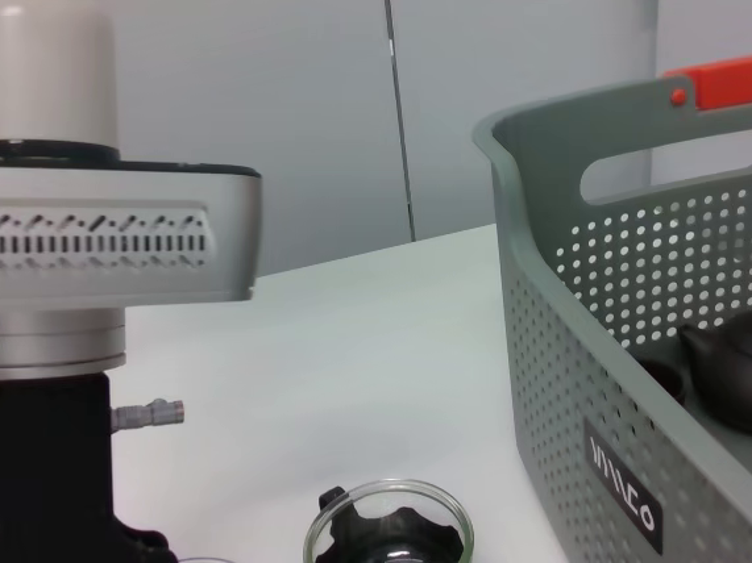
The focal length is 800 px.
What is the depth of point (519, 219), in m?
0.339
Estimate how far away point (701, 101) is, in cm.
42.9
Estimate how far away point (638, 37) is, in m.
0.744
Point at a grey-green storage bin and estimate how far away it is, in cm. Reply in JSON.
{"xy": [617, 365], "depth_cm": 26.3}
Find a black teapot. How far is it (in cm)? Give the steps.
Pixel: (748, 384)
Opposite edges: (739, 312), (739, 430)
Size in pixels = 430 − 312 = 118 px
Physical size ≈ 6.6 cm
Distance = focal length × physical size / size in pixels = 800 × 6.6 / 118 = 44.7 cm
